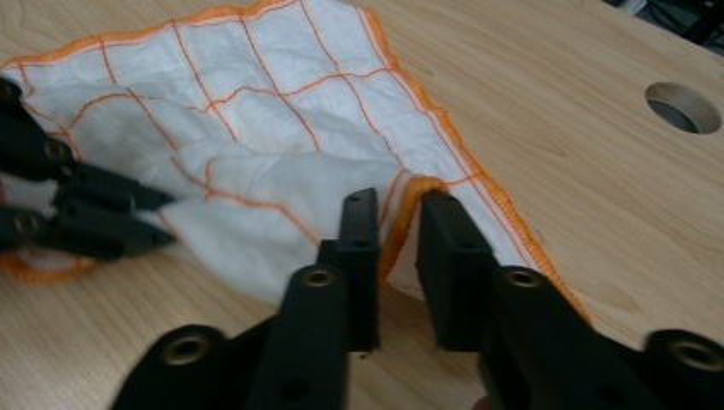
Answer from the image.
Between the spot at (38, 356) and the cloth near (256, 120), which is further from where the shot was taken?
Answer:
The cloth near (256, 120)
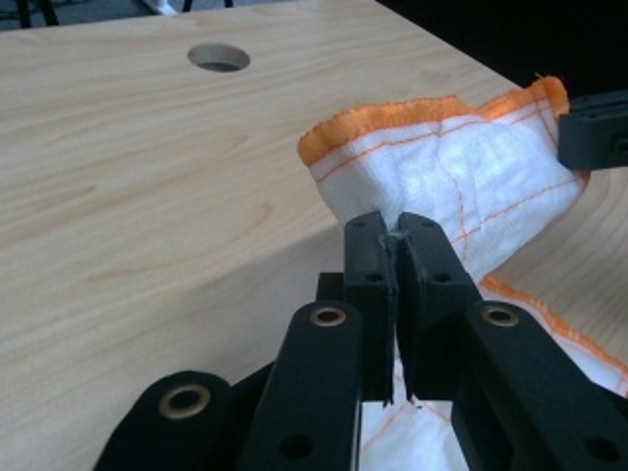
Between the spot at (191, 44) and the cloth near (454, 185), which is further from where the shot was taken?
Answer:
The spot at (191, 44)
